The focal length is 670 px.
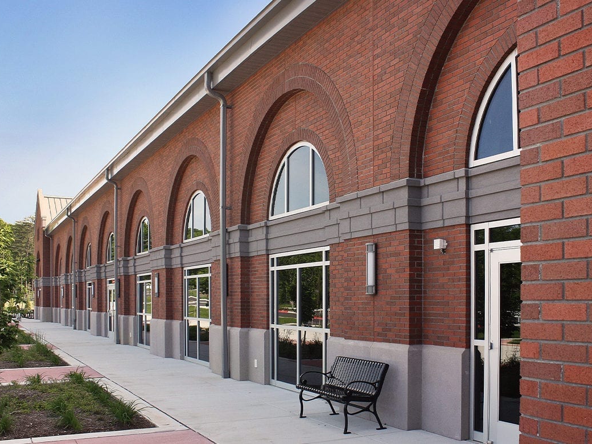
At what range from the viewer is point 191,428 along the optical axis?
9.55 m

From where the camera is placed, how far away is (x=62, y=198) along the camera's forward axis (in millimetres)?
57050

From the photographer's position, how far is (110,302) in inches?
1195

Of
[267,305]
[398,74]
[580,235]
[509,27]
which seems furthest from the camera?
[267,305]

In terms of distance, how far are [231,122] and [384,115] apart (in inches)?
269

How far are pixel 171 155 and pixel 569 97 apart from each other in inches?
748

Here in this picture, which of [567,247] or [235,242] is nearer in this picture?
[567,247]

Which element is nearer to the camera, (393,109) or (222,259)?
(393,109)

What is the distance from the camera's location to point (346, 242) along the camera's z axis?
35.4 feet

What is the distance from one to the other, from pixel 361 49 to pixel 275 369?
6967 mm

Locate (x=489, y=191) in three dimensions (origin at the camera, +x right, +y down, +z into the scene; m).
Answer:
(2.41, -0.38, 8.25)

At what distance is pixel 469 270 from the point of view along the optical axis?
8.59m

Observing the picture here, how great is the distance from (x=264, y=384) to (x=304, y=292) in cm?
247

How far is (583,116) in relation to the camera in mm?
2741

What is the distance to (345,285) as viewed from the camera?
10.7 meters

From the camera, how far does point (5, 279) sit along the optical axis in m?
12.6

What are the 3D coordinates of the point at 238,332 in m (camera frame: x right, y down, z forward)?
(-1.29, 2.47, 15.07)

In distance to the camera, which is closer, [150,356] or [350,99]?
[350,99]

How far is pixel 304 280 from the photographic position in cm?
1301

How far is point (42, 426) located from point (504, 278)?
21.8ft

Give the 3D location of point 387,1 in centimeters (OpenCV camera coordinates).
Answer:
(138, -331, 1002)

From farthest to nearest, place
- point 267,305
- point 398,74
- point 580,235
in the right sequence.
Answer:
point 267,305 > point 398,74 > point 580,235

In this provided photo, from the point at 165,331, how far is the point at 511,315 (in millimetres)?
14659
